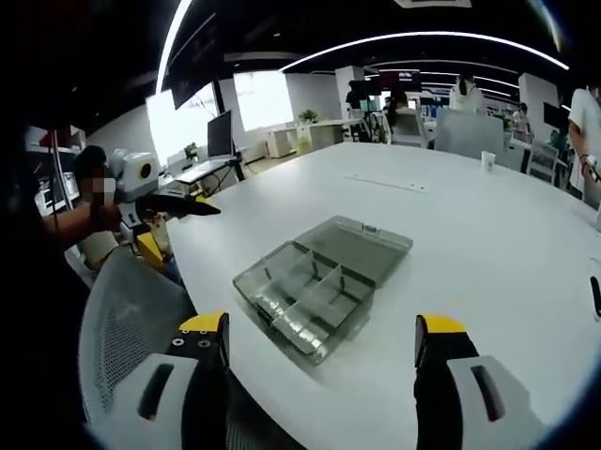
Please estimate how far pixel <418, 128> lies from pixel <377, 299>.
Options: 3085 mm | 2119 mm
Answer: 2119 mm
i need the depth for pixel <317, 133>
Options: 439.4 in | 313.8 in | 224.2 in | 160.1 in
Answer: 160.1 in
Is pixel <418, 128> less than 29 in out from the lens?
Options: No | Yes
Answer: No
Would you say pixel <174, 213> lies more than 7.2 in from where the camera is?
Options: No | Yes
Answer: Yes
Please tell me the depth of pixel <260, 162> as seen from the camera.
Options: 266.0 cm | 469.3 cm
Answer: 469.3 cm
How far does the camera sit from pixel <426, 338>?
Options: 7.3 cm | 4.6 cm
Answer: 7.3 cm
